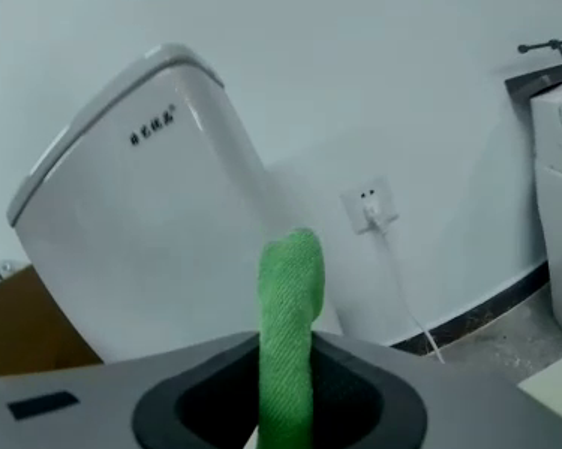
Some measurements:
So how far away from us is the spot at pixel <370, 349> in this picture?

8.1 cm.

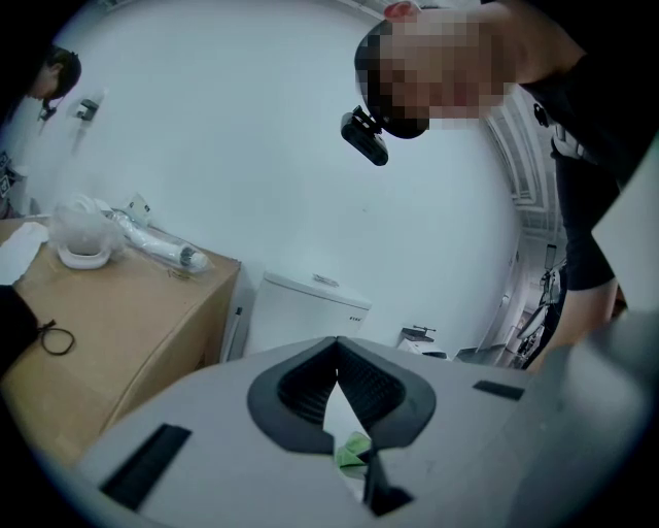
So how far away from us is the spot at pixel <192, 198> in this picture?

43.3 cm.

